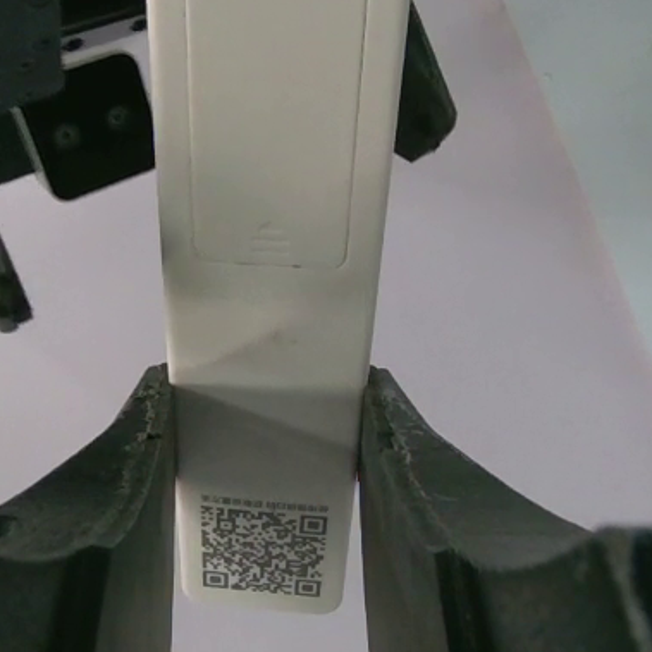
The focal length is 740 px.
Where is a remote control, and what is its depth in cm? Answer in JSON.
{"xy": [269, 124], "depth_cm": 10.9}
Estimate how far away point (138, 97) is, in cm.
24.6
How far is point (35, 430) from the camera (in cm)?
63.9
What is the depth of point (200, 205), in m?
0.116
